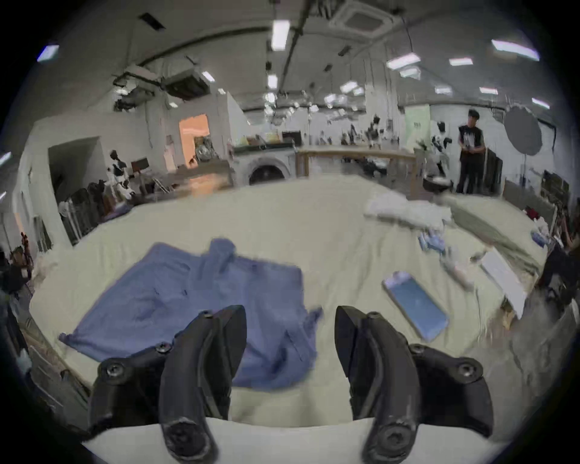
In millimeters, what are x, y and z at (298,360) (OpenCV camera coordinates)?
(11, 173, 191)

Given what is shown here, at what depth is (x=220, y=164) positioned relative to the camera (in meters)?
1.561

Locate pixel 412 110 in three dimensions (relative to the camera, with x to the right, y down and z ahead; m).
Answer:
(3.535, -3.524, 3.267)

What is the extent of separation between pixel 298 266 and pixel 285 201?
1.413 feet

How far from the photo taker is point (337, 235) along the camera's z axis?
0.478m

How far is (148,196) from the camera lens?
409.3 centimetres

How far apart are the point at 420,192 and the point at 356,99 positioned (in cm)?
602.1

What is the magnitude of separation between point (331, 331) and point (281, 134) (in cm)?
852.3

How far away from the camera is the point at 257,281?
325 mm

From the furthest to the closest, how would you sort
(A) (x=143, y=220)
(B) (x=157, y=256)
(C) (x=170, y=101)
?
(C) (x=170, y=101)
(A) (x=143, y=220)
(B) (x=157, y=256)

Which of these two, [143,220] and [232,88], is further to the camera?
[232,88]

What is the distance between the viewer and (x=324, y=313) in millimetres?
271

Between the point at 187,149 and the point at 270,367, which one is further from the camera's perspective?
the point at 187,149

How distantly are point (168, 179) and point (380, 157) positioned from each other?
236.6cm

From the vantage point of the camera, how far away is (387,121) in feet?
16.080

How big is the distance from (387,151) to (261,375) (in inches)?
90.69

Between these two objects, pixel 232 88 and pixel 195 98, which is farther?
pixel 232 88

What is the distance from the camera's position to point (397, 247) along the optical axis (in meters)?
0.397

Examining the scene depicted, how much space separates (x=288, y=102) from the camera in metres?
6.508

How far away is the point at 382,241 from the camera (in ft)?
1.412

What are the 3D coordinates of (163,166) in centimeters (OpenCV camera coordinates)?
(-442.7, -230.5, 469.1)

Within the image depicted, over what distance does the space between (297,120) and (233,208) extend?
811.9 cm

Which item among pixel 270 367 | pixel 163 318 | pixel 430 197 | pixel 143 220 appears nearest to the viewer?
pixel 270 367
